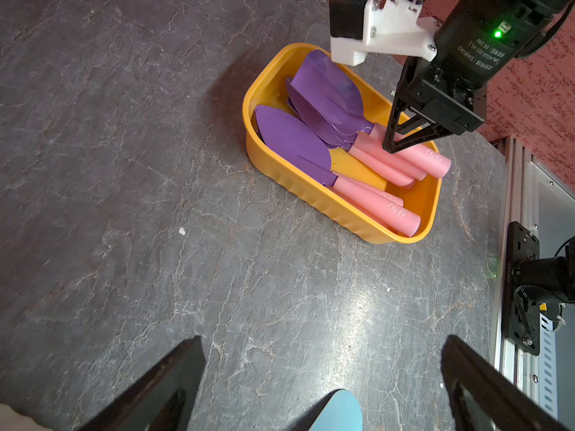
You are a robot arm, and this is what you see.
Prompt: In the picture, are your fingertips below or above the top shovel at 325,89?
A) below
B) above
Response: A

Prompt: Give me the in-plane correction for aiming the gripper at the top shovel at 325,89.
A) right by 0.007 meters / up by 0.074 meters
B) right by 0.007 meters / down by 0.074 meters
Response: A

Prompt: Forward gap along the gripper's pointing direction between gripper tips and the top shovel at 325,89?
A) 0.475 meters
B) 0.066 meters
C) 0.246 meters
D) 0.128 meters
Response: C

